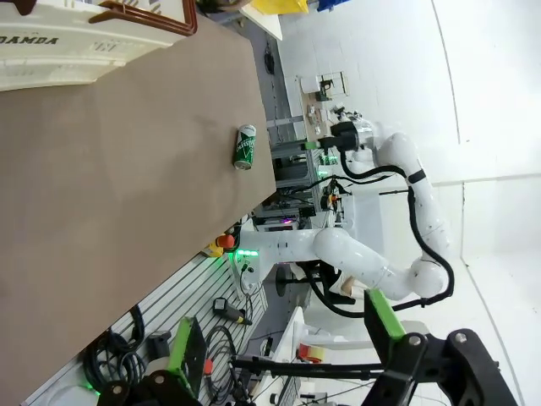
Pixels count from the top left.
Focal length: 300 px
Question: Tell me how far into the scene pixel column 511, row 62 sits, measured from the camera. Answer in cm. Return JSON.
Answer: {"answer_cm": 295.0}

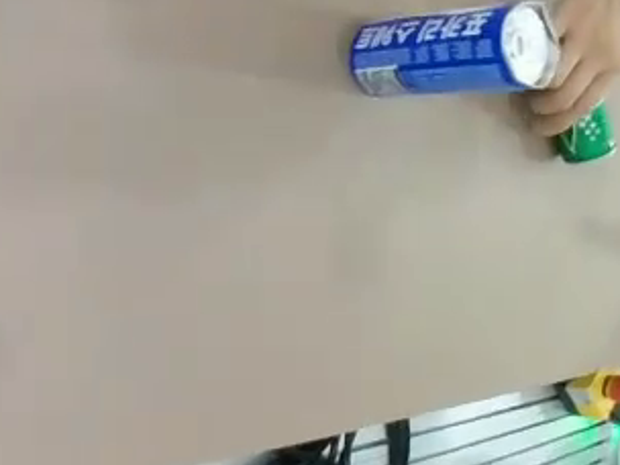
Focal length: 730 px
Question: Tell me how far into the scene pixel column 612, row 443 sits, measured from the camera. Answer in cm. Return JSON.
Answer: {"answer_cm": 101.6}

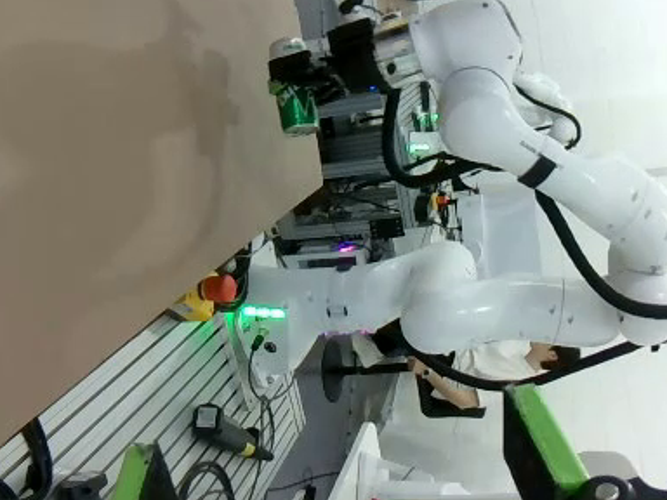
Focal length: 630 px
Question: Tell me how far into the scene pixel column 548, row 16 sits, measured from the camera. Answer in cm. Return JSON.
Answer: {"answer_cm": 397.3}

